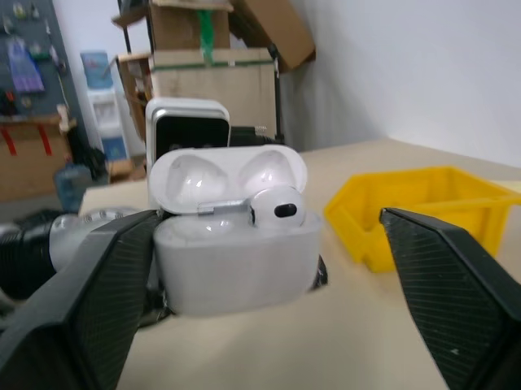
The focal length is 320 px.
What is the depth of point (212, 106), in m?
0.181
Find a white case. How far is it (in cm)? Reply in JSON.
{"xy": [223, 264], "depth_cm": 9.0}
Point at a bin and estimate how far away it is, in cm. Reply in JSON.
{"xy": [448, 194], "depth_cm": 44.2}
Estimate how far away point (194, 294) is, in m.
0.092
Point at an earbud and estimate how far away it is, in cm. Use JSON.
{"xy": [278, 207], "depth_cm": 9.6}
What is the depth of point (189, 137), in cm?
18.2
